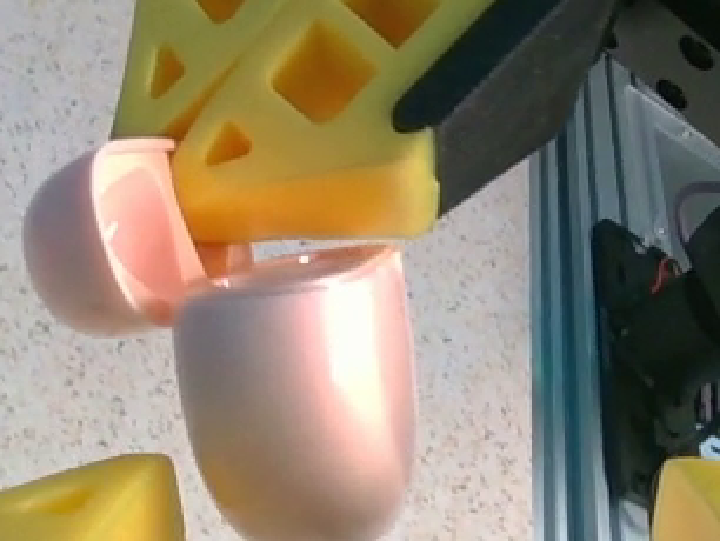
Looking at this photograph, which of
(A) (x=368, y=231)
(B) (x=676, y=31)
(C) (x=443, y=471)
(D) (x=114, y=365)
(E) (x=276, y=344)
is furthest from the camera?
(C) (x=443, y=471)

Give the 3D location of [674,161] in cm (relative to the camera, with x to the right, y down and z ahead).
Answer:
(26.1, -9.0, 74.4)

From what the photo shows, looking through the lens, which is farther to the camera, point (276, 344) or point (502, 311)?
point (502, 311)

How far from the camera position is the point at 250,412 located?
3.50 inches

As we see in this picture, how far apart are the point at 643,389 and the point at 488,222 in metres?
0.136

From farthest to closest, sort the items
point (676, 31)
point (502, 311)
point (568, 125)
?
point (568, 125) → point (502, 311) → point (676, 31)

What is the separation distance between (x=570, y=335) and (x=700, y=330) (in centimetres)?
7.5

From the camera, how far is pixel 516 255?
1.842ft

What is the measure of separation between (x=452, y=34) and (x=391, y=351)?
0.117 feet

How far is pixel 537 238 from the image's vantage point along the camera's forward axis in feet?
1.911

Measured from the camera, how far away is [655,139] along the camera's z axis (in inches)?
29.20

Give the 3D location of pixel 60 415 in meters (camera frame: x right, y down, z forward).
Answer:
(-0.113, 0.054, 0.359)

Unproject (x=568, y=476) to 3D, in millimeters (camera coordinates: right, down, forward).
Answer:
(110, 108, 492)

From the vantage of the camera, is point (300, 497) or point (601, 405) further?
point (601, 405)

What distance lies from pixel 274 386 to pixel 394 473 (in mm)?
18

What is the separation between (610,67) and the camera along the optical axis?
761 mm

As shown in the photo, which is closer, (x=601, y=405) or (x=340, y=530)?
(x=340, y=530)

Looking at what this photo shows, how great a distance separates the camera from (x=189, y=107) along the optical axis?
0.111m

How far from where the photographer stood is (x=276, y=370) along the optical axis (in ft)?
0.287

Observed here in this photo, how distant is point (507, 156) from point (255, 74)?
1.57 inches

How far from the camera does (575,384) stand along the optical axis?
53.2 cm

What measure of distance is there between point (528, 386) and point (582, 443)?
0.043m

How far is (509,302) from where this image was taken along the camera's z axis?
0.535m
